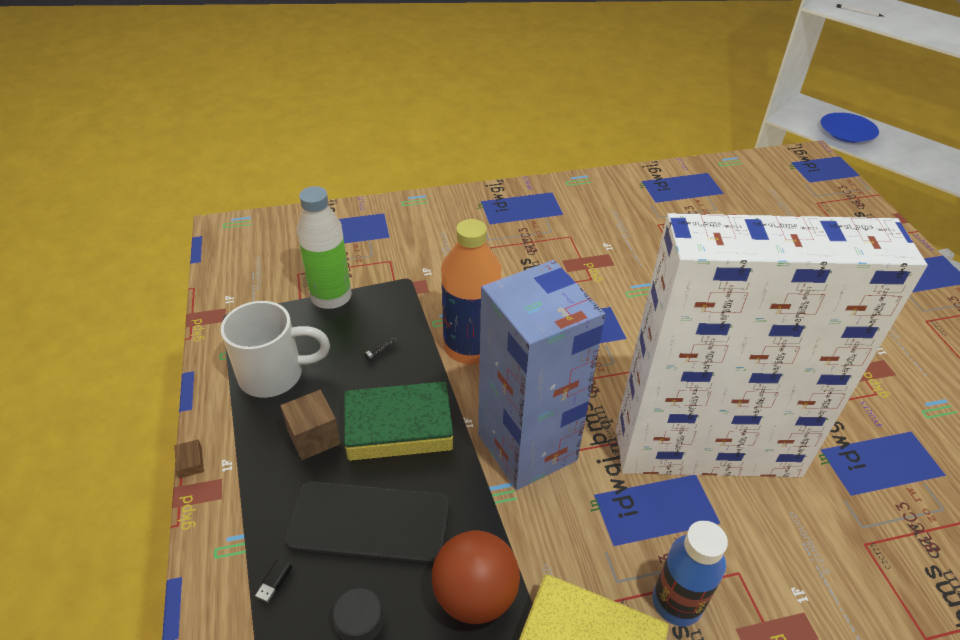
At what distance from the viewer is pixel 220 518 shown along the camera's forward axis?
0.693 metres

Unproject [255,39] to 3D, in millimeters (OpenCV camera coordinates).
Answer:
(-932, -1165, 3042)

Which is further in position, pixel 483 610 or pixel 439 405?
pixel 439 405

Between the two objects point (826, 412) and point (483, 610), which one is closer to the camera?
point (483, 610)

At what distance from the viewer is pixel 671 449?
2.306ft

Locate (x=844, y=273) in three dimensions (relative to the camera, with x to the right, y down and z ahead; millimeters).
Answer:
(270, -34, 542)

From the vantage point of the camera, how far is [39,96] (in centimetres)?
268.4

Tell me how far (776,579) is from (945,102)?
276.5 centimetres

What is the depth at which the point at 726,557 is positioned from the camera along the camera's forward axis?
672 mm

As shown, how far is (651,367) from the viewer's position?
0.620 meters

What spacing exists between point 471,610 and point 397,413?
0.742 feet

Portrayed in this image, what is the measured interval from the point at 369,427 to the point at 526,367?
218 mm

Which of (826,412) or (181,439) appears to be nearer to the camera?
(826,412)

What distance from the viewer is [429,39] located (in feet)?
10.054

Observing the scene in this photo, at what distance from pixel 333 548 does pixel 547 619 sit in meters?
0.203

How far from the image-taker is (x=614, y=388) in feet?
2.663

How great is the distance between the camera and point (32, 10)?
321.4 cm
